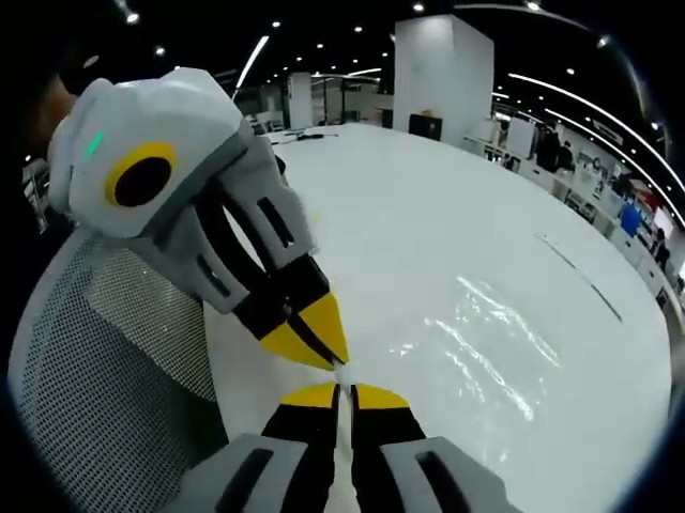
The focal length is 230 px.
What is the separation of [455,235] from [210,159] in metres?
0.345

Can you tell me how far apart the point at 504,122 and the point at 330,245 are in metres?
2.740

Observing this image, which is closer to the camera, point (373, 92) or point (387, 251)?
point (387, 251)

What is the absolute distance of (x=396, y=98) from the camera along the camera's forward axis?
82.97 inches

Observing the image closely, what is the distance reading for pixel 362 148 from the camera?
0.784m

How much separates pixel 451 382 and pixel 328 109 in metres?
5.927

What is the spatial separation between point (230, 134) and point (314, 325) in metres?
0.104

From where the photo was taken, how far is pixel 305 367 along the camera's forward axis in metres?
0.176

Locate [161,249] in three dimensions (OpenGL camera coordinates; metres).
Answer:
(-0.096, 0.012, -0.092)

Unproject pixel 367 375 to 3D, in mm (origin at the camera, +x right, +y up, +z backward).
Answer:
(21, -84, -171)

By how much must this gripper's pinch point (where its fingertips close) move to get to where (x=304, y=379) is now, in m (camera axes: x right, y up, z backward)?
(-0.042, -0.031, -0.039)

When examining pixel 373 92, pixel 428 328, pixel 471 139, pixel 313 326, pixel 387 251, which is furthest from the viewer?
pixel 373 92

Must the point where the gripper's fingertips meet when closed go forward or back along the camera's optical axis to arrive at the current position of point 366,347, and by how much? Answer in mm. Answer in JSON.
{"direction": "forward", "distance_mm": 63}

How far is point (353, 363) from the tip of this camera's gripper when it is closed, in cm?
5.6

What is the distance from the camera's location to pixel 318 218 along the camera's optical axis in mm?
353

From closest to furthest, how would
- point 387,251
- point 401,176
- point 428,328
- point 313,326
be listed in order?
point 313,326 < point 428,328 < point 387,251 < point 401,176

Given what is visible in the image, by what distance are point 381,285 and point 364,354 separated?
85mm

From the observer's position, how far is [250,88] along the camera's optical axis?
3.394m

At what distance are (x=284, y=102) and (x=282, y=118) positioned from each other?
43.7 cm

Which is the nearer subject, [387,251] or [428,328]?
[428,328]

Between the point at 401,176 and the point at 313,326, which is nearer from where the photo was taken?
the point at 313,326

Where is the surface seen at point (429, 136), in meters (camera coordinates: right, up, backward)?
(0.947, 1.476, -2.005)

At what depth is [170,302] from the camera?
0.192 metres

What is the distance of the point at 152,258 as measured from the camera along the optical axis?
9.2 centimetres

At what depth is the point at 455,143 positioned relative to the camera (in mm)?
2022

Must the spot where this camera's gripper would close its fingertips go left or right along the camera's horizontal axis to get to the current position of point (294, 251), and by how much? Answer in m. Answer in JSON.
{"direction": "left", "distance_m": 0.035}

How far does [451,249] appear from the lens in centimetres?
29.8
